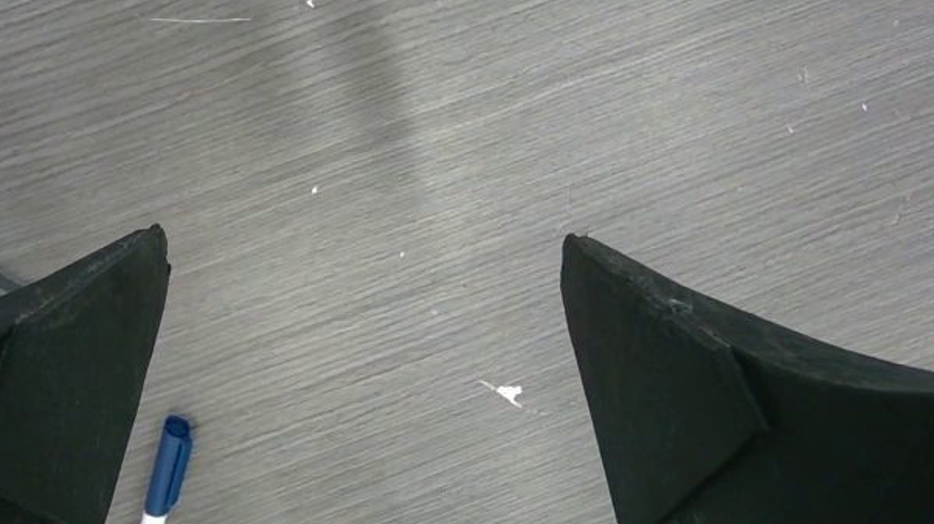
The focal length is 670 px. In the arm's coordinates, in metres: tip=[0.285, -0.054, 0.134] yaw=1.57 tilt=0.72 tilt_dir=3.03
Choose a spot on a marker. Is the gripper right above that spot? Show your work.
Marker: pixel (174, 442)
Going straight down, the gripper lands at: (337, 162)
Error right in the image ≈ -0.069 m
Error up in the image ≈ -0.116 m
Image right, in the arm's axes = (cos(yaw), sin(yaw)) = (cos(1.57), sin(1.57)) = (0.001, 1.000)
Image up, in the arm's axes = (-sin(yaw), cos(yaw)) = (-1.000, 0.001)
Move = error right * image right + error up * image up = -0.069 * (0.001, 1.000) + (-0.116) * (-1.000, 0.001) = (0.116, -0.069) m
Target = tip + move = (0.285, -0.054) + (0.116, -0.069) = (0.401, -0.123) m
Distance to move = sqrt(0.116^2 + (-0.069)^2) = 0.135 m
Lined up (within 0.02 m)? 0.135 >= 0.02, so no
